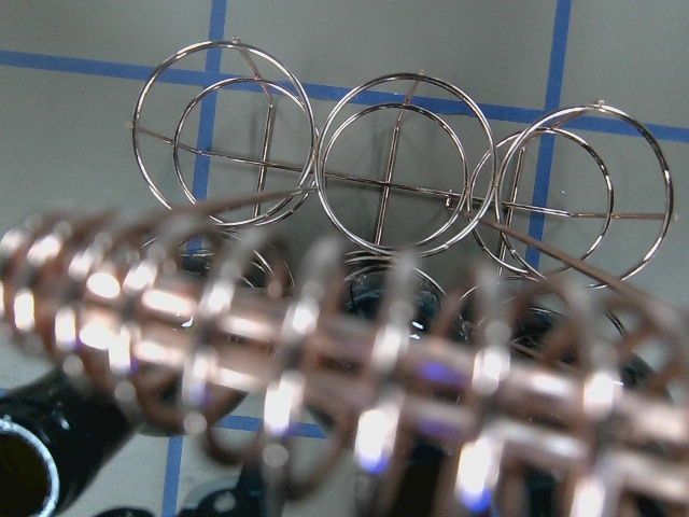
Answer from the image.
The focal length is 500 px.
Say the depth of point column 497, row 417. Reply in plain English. I'd estimate 11.6 cm.
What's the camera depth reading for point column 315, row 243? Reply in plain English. 34.4 cm from the camera.
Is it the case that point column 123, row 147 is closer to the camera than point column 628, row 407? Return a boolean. False
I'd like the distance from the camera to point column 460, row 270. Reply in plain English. About 34.7 cm from the camera.
